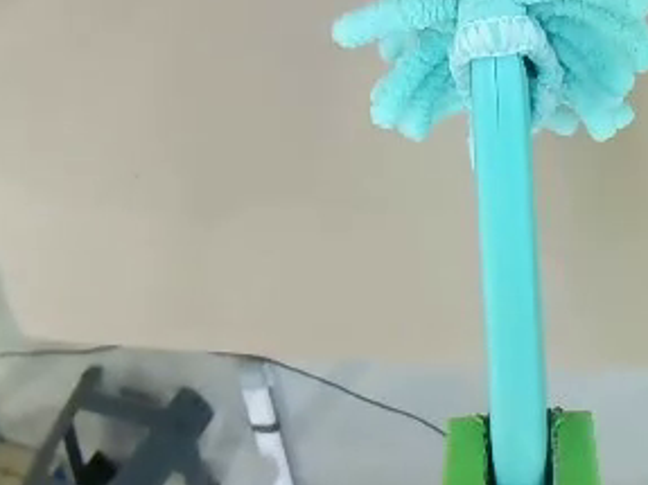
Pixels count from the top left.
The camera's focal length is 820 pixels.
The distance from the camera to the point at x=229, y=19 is 44.6 cm.
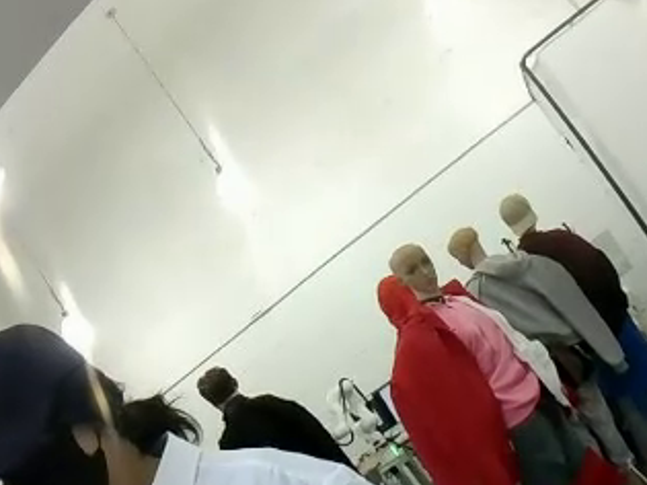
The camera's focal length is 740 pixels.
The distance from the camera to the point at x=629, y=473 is 333.7 cm.
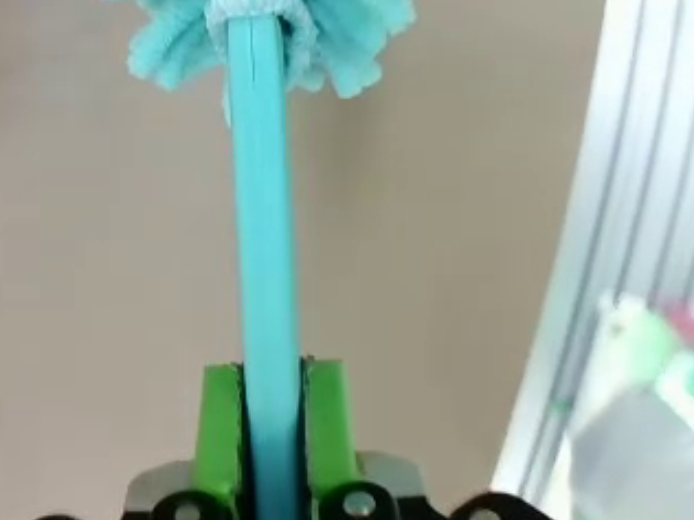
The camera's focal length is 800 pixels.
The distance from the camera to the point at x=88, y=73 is 39.6 cm.
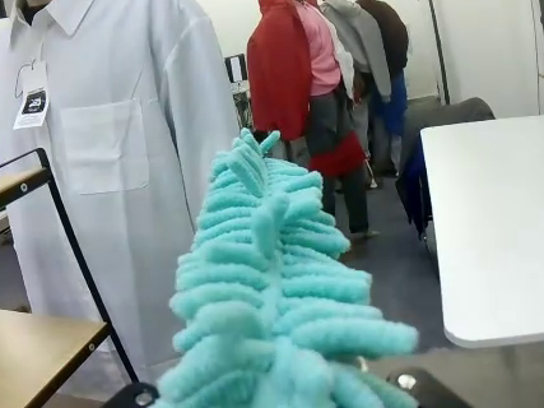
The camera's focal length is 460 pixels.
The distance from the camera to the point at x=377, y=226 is 290.7 cm.
